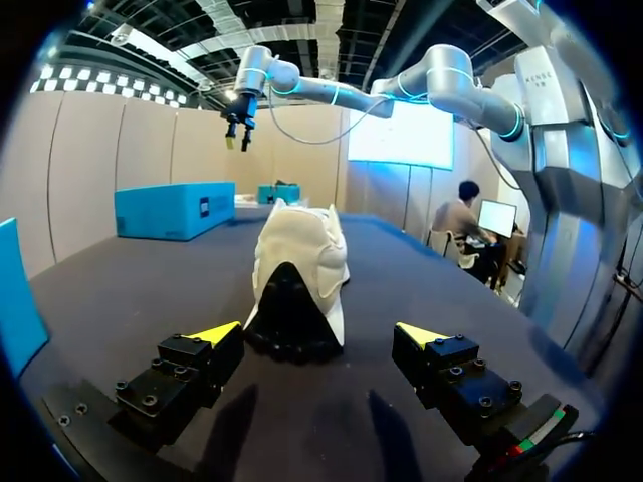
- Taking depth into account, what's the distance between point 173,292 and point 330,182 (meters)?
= 2.30
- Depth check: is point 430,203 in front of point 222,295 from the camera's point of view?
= No
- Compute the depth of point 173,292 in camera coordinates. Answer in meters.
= 0.23
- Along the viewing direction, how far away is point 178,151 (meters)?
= 1.95
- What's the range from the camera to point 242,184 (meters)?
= 2.60
